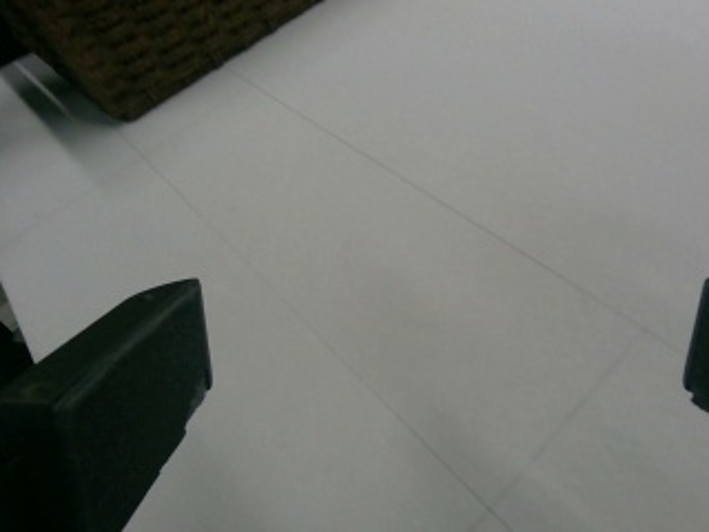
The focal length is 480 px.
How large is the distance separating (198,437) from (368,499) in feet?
0.255

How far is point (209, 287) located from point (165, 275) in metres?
0.030

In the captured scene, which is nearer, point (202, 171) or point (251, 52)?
point (202, 171)

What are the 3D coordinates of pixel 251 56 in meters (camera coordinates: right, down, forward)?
(-0.080, -0.165, 0.388)

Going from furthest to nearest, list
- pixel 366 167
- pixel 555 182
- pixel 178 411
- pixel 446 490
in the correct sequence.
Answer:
pixel 366 167 > pixel 555 182 > pixel 446 490 > pixel 178 411

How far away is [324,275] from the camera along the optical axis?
0.239 meters

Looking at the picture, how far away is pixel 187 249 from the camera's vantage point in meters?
0.275

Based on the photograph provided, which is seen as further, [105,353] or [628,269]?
[628,269]

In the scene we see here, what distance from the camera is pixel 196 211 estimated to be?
0.956 feet

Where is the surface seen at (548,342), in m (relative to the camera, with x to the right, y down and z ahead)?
(0.079, 0.031, 0.190)

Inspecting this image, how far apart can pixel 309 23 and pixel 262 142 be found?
5.89 inches

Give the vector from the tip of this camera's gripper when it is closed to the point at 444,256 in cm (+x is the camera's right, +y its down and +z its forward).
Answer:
(2.4, -1.1, 11.7)

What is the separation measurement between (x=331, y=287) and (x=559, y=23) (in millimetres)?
249

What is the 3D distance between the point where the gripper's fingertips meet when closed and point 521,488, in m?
0.096

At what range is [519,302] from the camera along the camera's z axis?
0.668 feet

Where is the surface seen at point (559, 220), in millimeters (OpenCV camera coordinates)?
(99, -22, 223)

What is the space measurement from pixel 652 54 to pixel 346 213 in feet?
0.698

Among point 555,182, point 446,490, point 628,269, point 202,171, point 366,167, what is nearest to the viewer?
point 446,490

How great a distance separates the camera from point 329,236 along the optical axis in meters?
0.254

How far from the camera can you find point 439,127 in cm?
28.4

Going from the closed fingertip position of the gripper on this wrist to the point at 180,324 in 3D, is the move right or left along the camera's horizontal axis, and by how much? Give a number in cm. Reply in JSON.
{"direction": "left", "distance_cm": 4.8}

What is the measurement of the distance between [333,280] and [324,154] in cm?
9.5

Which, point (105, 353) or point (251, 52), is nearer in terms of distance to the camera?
point (105, 353)

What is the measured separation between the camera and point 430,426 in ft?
0.601

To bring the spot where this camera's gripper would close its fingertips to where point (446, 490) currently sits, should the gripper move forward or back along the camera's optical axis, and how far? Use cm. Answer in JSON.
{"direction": "forward", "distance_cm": 5.7}

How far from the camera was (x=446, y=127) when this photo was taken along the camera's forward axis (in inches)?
11.11

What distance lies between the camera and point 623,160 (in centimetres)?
23.4
